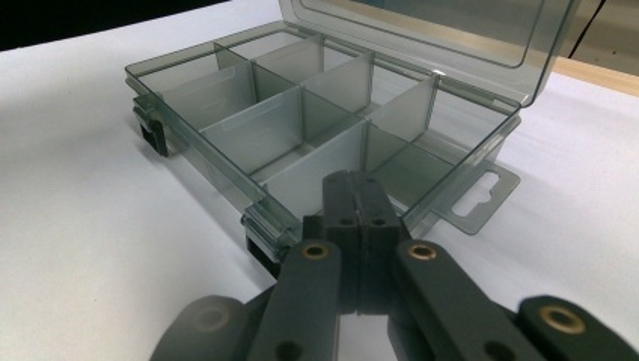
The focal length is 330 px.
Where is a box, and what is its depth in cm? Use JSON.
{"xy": [379, 86], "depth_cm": 22.1}
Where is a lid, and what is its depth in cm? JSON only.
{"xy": [487, 41], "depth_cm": 15.9}
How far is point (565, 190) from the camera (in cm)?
17.8
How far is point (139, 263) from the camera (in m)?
0.15
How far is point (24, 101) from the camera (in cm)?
25.9
